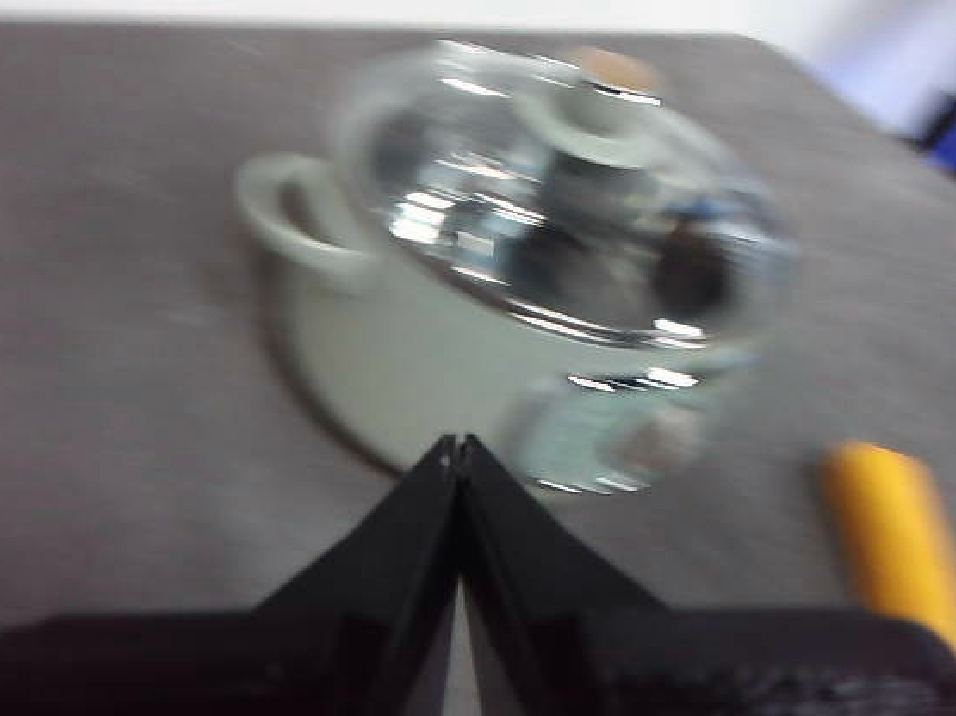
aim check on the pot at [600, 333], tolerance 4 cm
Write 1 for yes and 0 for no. 0
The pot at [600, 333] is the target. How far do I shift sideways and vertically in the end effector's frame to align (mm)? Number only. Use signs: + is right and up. [56, -46]
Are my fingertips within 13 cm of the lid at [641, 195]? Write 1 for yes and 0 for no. 0
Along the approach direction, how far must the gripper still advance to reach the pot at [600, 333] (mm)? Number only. 167
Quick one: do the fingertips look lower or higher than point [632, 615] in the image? higher
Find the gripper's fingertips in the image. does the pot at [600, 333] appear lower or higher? higher
